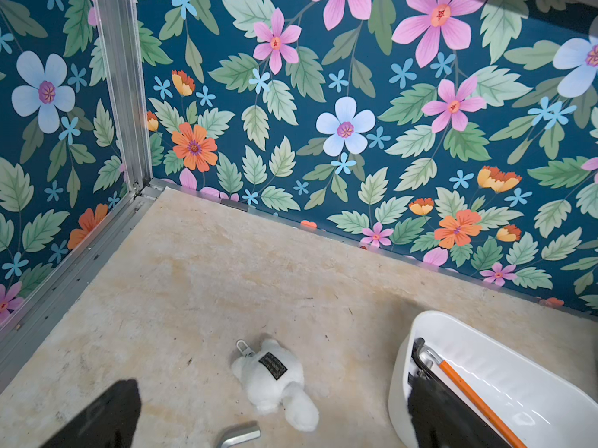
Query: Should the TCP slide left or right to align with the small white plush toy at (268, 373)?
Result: Left.
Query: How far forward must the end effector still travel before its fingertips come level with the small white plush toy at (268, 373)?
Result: 15.3 centimeters.
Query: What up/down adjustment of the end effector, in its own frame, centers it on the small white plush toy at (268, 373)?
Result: 18.5 centimeters down.
